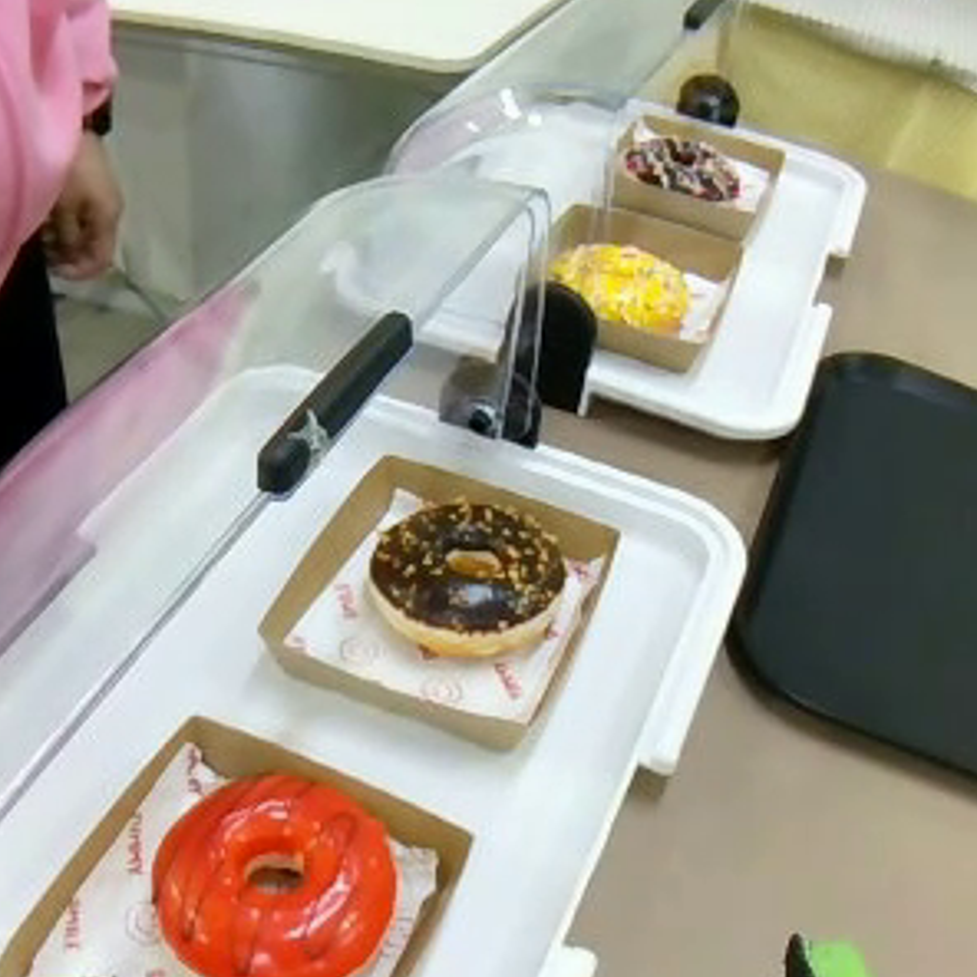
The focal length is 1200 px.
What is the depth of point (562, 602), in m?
0.581
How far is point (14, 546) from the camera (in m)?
0.354
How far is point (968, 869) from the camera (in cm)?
49.3
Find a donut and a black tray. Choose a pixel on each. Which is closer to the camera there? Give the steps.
Donut: at (272, 876), depth ~ 45.5 cm
Black tray: at (962, 592), depth ~ 61.7 cm
Comparison: 45.5 < 61.7
Closer: donut
